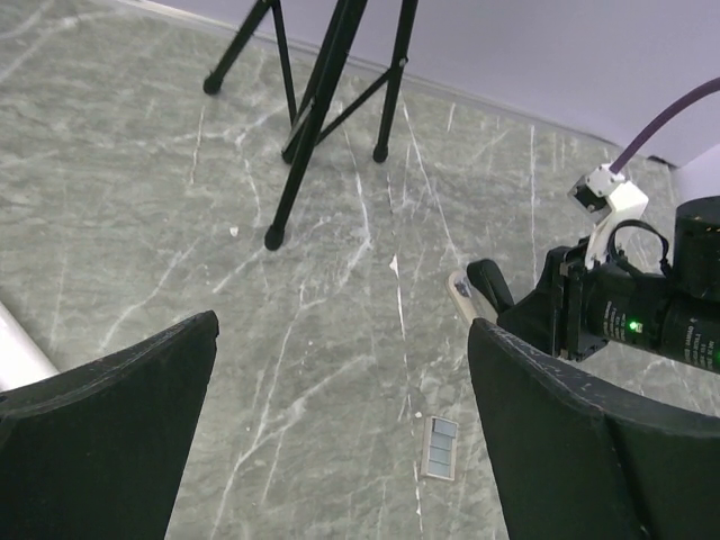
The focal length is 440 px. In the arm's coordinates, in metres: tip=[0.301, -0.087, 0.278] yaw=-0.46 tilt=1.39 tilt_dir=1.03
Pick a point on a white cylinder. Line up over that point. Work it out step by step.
White cylinder: pixel (24, 362)
Going straight down, the gripper lands at: (230, 431)
Offset right in the image ≈ -0.152 m
Offset up in the image ≈ 0.032 m
Image right, in the arm's axes = (cos(yaw), sin(yaw)) = (cos(-0.46), sin(-0.46)) = (0.896, -0.444)
Image up, in the arm's axes = (-sin(yaw), cos(yaw)) = (0.444, 0.896)
Move = offset right × image right + offset up × image up = -0.152 × (0.896, -0.444) + 0.032 × (0.444, 0.896) = (-0.122, 0.096) m
New position = tip + move = (0.301, -0.087) + (-0.122, 0.096) = (0.179, 0.009) m
Length of the move = √((-0.122)² + 0.096²) = 0.155 m
Lined up already (within 0.02 m)? 0.155 ≥ 0.02, so no
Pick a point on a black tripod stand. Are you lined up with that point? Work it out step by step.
Black tripod stand: pixel (308, 134)
Going straight down, the gripper lands at: (230, 431)
Offset right in the image ≈ 0.012 m
Offset up in the image ≈ 0.211 m
Image right, in the arm's axes = (cos(yaw), sin(yaw)) = (cos(-0.46), sin(-0.46)) = (0.896, -0.444)
Image up, in the arm's axes = (-sin(yaw), cos(yaw)) = (0.444, 0.896)
Move = offset right × image right + offset up × image up = 0.012 × (0.896, -0.444) + 0.211 × (0.444, 0.896) = (0.104, 0.184) m
New position = tip + move = (0.301, -0.087) + (0.104, 0.184) = (0.405, 0.097) m
Length of the move = √(0.104² + 0.184²) = 0.211 m
Lined up (within 0.02 m)? 0.211 ≥ 0.02, so no
